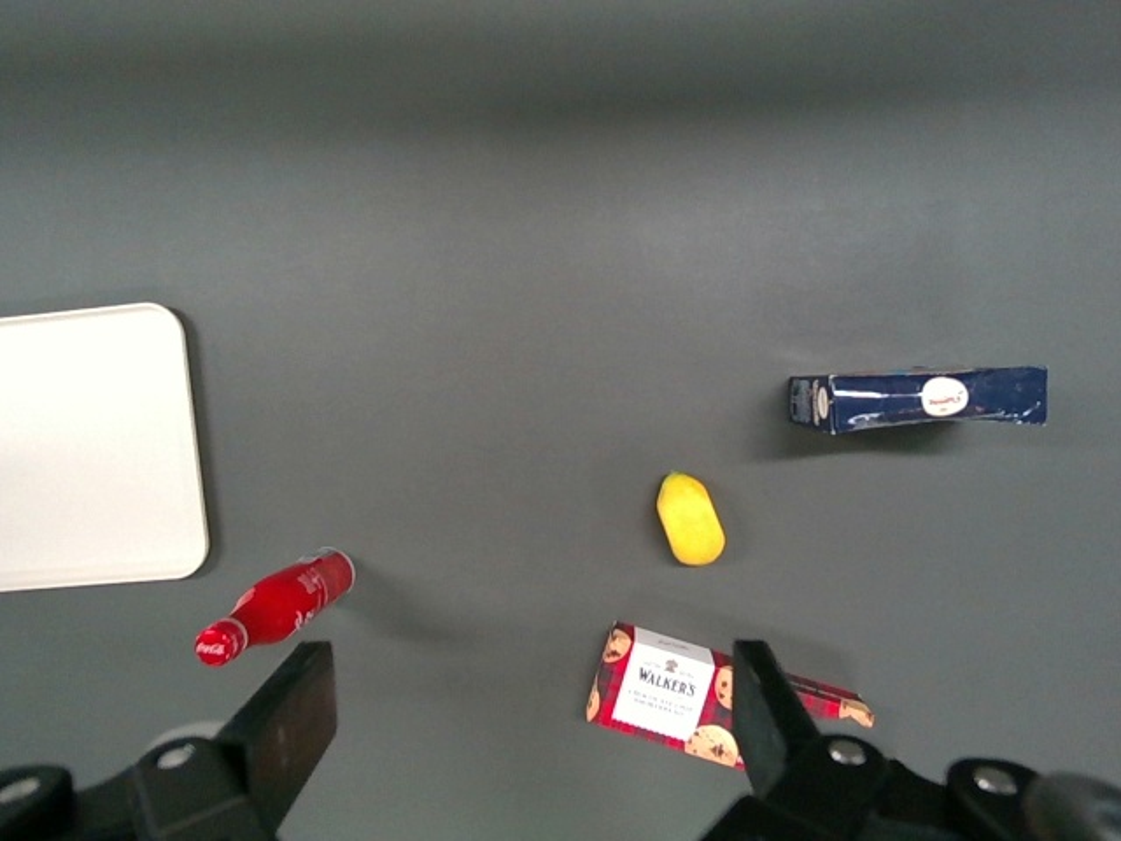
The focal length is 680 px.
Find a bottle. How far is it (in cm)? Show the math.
Location: (286, 600)
Endpoints: (256, 583), (292, 633)
Apparent size = √((292 - 256)² + (633 - 583)²) = 62 px
True size ≈ 4.8 cm
Distance = focal length · true size / apparent size = 680 · 4.8 / 62 = 52.6 cm
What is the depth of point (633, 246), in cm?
60.6
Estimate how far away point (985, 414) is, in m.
0.48
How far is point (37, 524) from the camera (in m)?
0.65
